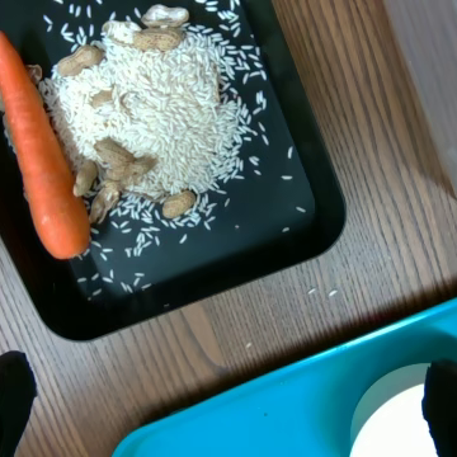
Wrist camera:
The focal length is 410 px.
Of the two sideways gaps around the carrot, is the gap to the left border the larger one?
1: yes 2: no
2
If the centre marker had to be moved to sit on the carrot, should the marker go left or right?
1: left 2: right
1
